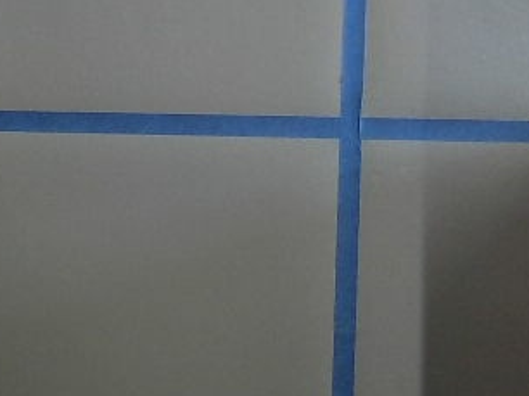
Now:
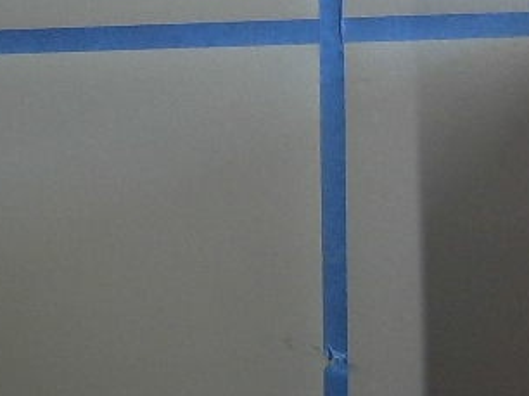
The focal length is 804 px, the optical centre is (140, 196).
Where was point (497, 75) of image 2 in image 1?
[495, 175]
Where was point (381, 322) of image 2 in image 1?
[383, 389]
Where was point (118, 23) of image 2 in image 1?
[162, 111]
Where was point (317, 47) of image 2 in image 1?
[337, 142]
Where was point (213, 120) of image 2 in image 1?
[242, 201]
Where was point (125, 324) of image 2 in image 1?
[154, 378]
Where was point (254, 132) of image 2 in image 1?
[278, 213]
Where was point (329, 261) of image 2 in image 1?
[339, 332]
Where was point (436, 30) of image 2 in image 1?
[443, 133]
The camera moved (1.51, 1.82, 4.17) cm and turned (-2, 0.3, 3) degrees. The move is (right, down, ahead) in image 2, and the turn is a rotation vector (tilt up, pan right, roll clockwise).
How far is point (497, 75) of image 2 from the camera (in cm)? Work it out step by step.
In image 1: (495, 175)
Lens distortion: small
Corrected for the turn = (495, 175) rotated by (2, -0.3, -3) degrees = (488, 129)
Shift in y = 129 − 75 = 54 px
Pixels from centre = 129 − 196 = -67 px
Depth = (focal length × move down − pixels from centre × move ahead) ÷ shift = (804 × 1.82 − (-67) × 4.17) ÷ 54 = (1463.28 − (-279.39)) ÷ 54 = 1742.67 ÷ 54 = 32.3 cm
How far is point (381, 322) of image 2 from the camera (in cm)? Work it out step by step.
In image 1: (383, 389)
Lens distortion: small
Corrected for the turn = (383, 389) rotated by (2, -0.3, -3) degrees = (386, 347)
Shift in y = 347 − 322 = 25 px
Pixels from centre = 347 − 196 = 151 px
Depth = (focal length × move down − pixels from centre × move ahead) ÷ shift = (804 × 1.82 − 151 × 4.17) ÷ 25 = (1463.28 − 629.67) ÷ 25 = 833.61 ÷ 25 = 33.3 cm
